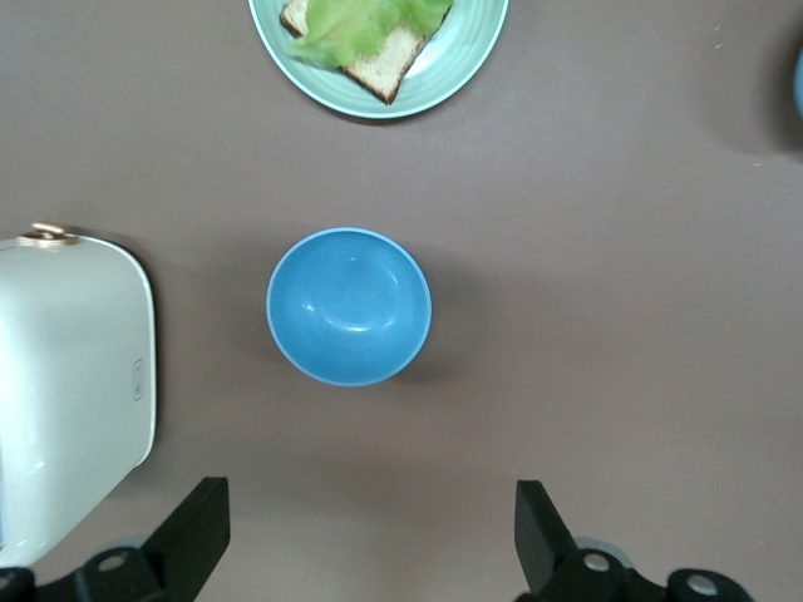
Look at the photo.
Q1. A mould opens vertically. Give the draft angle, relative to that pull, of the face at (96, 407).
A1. 0 degrees

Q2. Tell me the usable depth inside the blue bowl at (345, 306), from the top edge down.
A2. 40 millimeters

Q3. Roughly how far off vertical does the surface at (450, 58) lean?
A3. 63 degrees

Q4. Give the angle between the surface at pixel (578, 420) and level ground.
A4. 0 degrees

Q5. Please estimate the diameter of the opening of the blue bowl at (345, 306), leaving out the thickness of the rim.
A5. 124 millimeters

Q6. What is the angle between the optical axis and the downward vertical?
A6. 14 degrees

